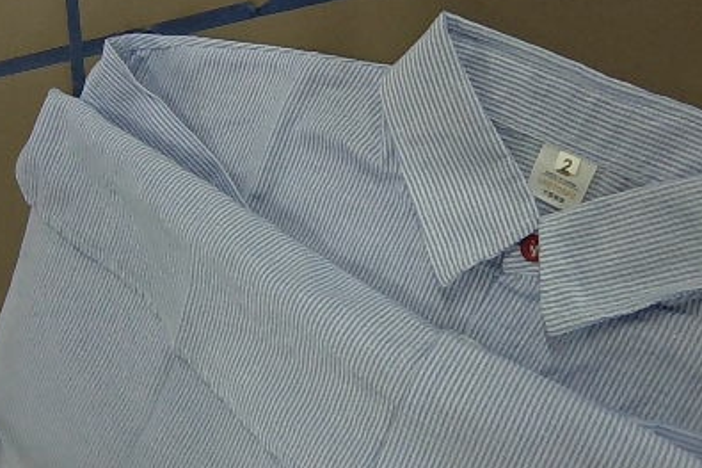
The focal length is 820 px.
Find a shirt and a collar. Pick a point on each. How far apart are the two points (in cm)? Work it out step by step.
Shirt: at (285, 383), depth ≈ 41.1 cm
Collar: at (695, 209), depth ≈ 33.3 cm
Offset in the image plane ≈ 19.4 cm
Depth offset = 41.1 − 33.3 = 7.8 cm
Distance = √(offset in the image plane² + depth offset²) = √(19.4² + 7.8²) = 20.9 cm
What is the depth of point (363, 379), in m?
0.381
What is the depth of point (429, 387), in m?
0.362
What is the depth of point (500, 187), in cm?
37.3
